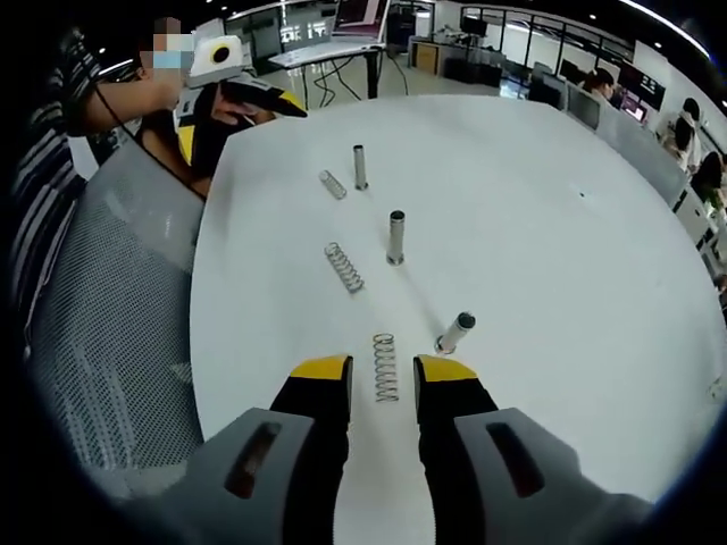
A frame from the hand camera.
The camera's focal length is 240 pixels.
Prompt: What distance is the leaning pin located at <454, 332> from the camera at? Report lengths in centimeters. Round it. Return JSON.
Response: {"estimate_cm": 13}

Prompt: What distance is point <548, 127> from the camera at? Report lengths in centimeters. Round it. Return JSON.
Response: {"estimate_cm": 51}

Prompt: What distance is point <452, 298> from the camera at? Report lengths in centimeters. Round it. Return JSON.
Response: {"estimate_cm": 20}

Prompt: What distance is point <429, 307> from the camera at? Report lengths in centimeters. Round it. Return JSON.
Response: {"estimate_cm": 19}

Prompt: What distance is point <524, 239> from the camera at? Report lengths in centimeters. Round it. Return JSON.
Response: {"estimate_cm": 23}

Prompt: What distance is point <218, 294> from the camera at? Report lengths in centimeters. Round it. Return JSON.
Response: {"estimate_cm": 20}

